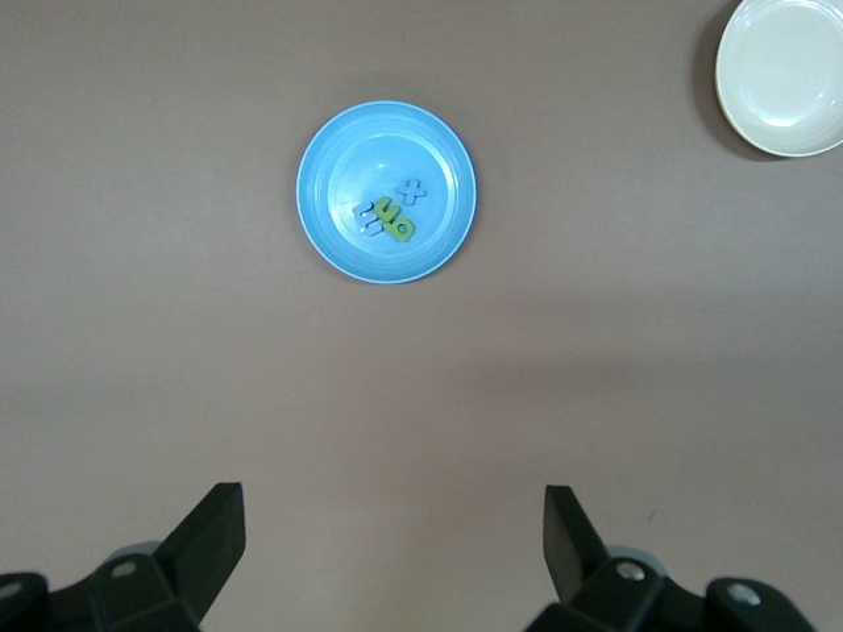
the blue plate at [387, 187] - width: 19.8 cm
